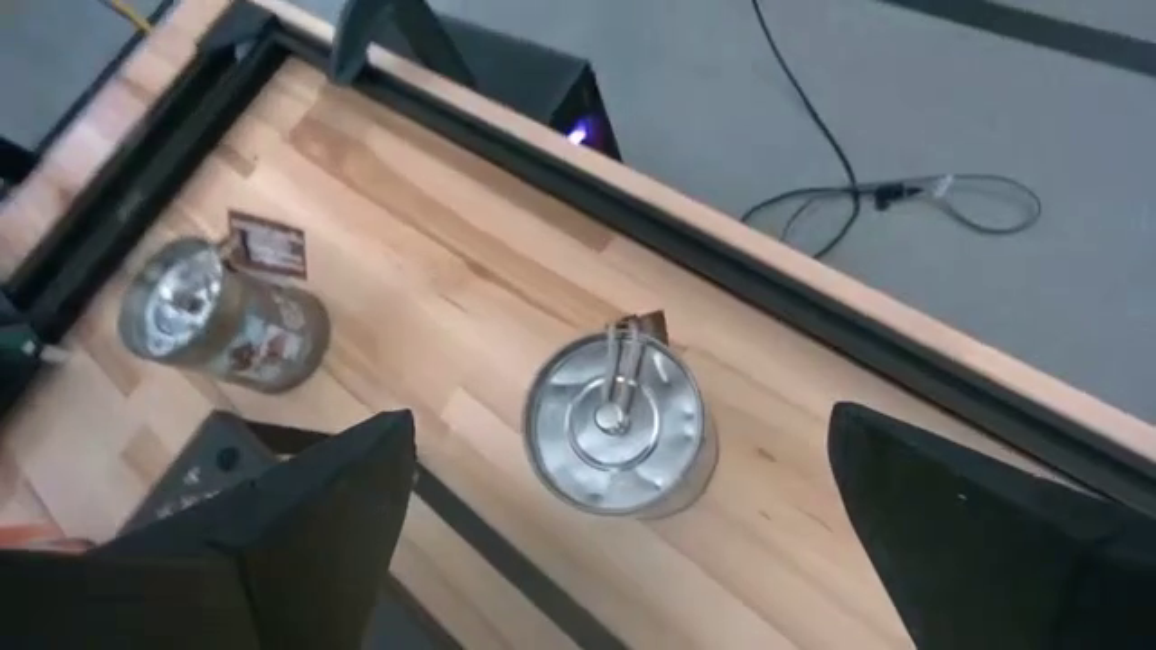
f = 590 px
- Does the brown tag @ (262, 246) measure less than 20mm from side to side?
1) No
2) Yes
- 1
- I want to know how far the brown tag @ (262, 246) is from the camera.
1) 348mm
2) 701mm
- 1
